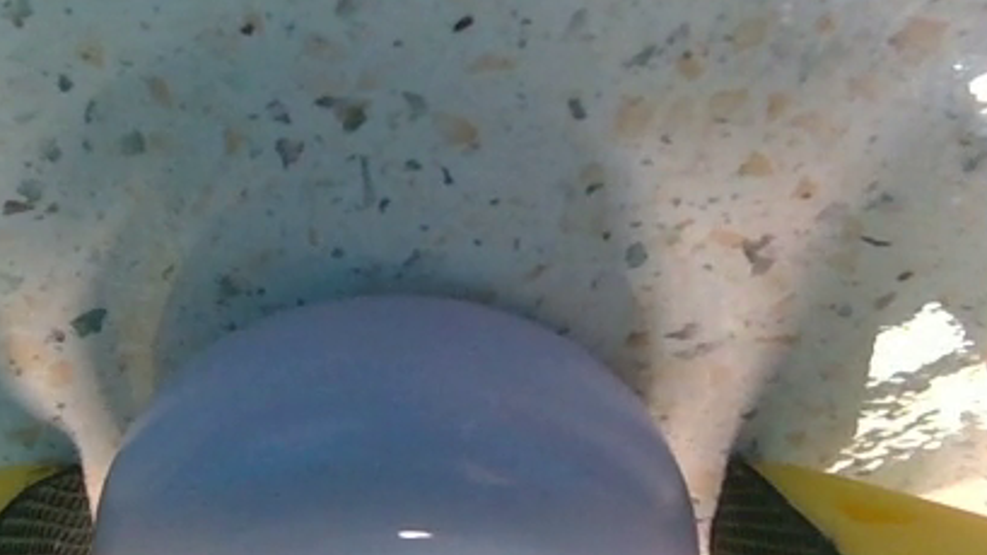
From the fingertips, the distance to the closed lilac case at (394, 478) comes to 25 millimetres.
